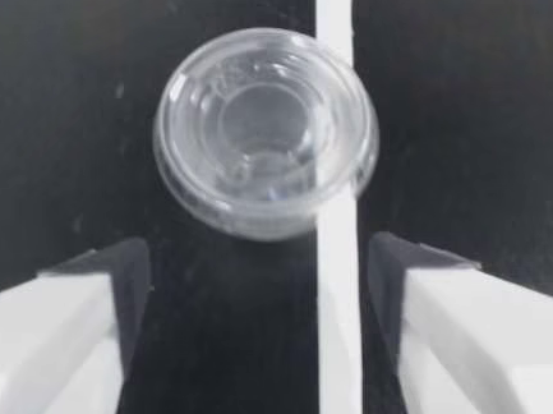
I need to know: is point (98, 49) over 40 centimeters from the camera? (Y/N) N
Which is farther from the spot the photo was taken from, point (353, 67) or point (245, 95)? point (353, 67)
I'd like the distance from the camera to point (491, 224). 18.7 centimeters
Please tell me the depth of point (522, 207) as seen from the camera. 18.8 centimeters
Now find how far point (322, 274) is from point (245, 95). 4.4 centimeters
